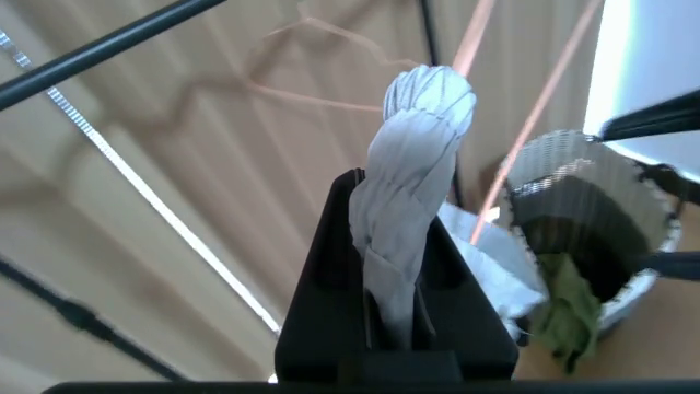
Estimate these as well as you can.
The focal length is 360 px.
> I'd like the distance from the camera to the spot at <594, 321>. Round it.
67 cm
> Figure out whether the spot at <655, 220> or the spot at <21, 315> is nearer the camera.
The spot at <21, 315>
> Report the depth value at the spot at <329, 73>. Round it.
76 cm
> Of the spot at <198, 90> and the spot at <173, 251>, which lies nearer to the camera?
The spot at <198, 90>
